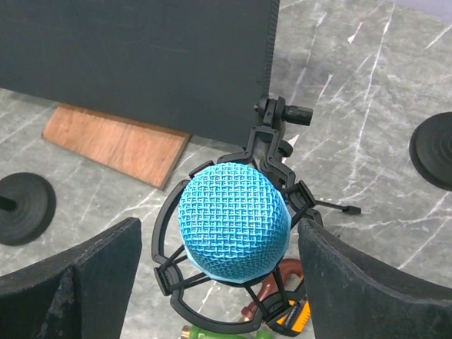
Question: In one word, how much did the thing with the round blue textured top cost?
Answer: Unknown

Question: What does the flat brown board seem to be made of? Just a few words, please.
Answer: Wood or wood-look laminate

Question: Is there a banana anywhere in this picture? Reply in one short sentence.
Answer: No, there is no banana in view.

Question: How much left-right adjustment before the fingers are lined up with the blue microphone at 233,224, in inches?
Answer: 0.3 right

